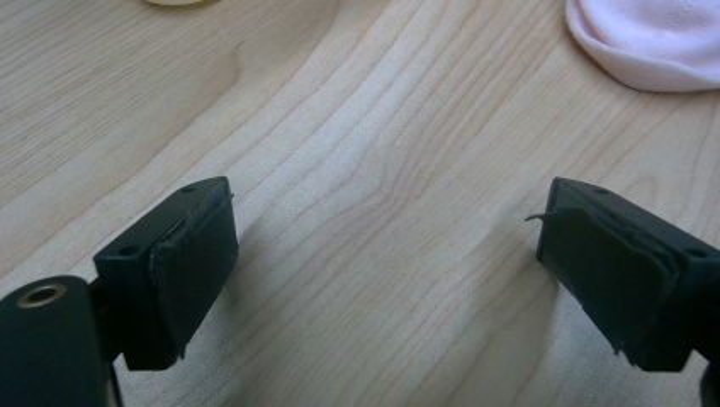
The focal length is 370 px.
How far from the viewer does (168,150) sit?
11.3 centimetres

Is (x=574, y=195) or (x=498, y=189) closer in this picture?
(x=574, y=195)

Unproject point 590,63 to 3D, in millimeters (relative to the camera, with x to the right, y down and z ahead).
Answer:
(80, -49, 128)

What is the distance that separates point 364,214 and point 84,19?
131 mm

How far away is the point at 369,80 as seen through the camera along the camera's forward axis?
12.5cm

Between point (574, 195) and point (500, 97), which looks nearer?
point (574, 195)

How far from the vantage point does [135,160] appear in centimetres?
11.2

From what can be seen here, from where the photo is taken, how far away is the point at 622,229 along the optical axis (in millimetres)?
68

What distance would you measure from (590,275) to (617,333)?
12mm

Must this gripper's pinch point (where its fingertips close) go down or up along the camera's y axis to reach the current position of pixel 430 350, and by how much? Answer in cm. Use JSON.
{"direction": "down", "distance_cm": 3.4}

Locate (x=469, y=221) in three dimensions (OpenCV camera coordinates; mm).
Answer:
(31, 5, 104)

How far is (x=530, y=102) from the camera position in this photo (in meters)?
0.12

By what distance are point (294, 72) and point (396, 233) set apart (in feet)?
0.22

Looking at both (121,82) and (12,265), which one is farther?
(121,82)

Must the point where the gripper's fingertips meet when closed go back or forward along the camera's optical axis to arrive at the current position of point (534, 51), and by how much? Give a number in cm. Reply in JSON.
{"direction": "forward", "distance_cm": 1.8}

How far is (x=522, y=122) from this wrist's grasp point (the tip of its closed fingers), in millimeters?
51

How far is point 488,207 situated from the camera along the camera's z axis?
0.346 feet

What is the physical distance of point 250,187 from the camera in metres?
0.11

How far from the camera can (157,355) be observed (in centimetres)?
6.4

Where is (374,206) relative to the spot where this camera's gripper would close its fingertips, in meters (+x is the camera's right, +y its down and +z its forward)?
(-0.006, -0.001, -0.006)

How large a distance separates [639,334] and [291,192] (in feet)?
0.28

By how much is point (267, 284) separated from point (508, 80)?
0.10 metres

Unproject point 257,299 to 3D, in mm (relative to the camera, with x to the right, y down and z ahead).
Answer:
(-27, 25, 95)

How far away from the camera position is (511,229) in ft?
0.34

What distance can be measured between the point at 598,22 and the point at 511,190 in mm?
70
